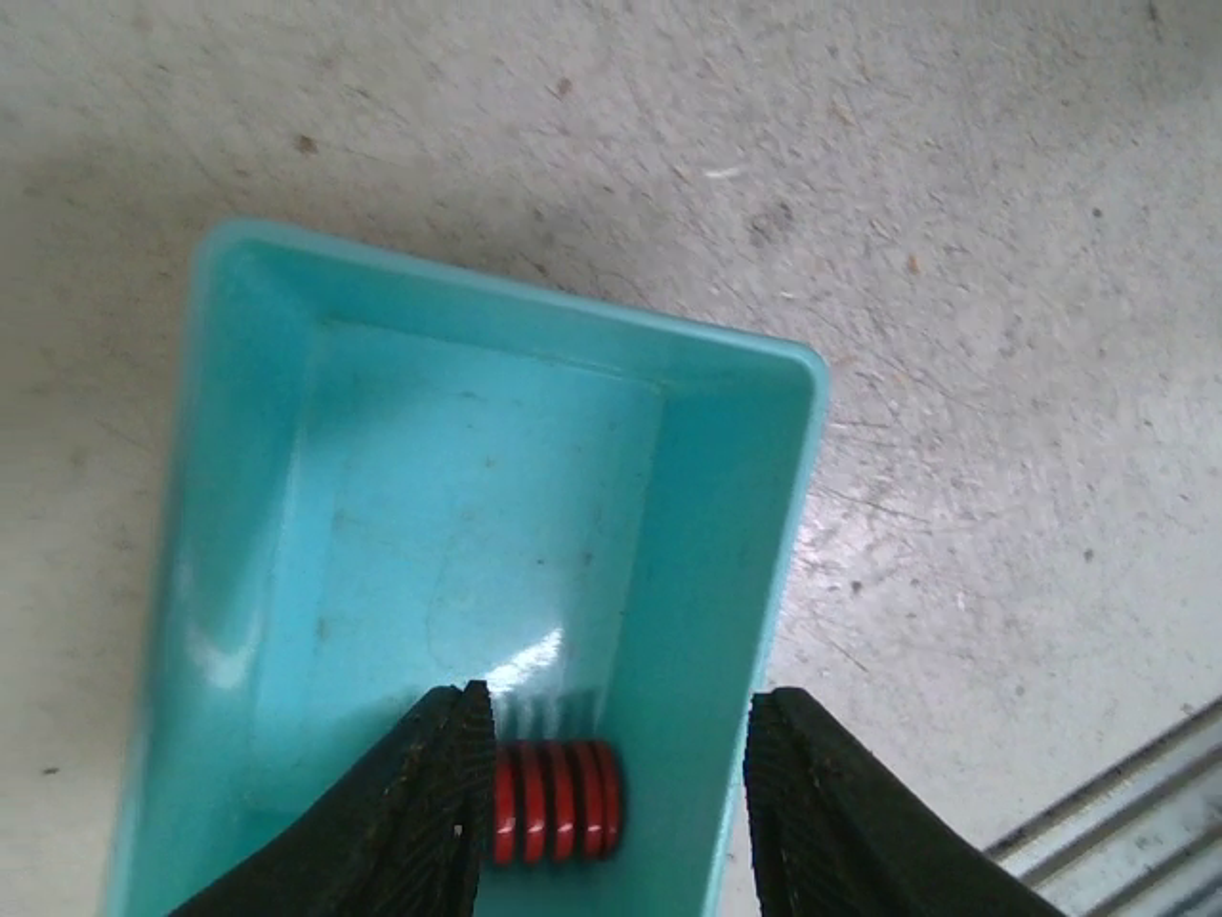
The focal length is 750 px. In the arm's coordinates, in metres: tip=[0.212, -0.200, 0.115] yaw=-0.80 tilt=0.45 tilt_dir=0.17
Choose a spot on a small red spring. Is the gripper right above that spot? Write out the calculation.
Small red spring: at (558, 803)
Going straight down, the gripper lands at: (527, 564)
Offset right in the picture ~ 0.003 m
Offset up in the picture ~ -0.053 m
Picture right, in the arm's axes = (cos(yaw), sin(yaw)) = (cos(-0.80), sin(-0.80)) = (0.697, -0.717)
Picture up, in the arm's axes = (-sin(yaw), cos(yaw)) = (0.717, 0.697)
Move = offset right * picture right + offset up * picture up = 0.003 * (0.697, -0.717) + (-0.053) * (0.717, 0.697) = (-0.036, -0.039) m
New position = tip + move = (0.212, -0.200) + (-0.036, -0.039) = (0.176, -0.239) m
Distance to move = sqrt((-0.036)**2 + (-0.039)**2) = 0.053 m
Lined up (within 0.02 m)? 0.053 >= 0.02, so no
